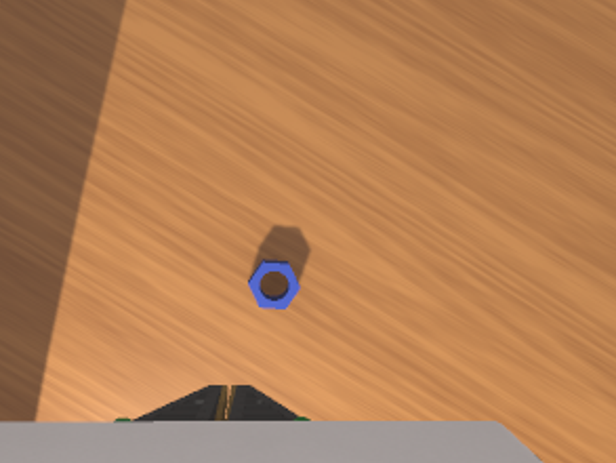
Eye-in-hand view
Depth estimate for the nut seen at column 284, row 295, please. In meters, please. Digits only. 0.392
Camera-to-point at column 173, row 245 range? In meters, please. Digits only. 0.397
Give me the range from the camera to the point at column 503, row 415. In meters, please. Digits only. 0.429
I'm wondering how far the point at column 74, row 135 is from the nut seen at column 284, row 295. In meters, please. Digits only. 0.192
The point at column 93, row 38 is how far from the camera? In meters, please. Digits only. 0.380
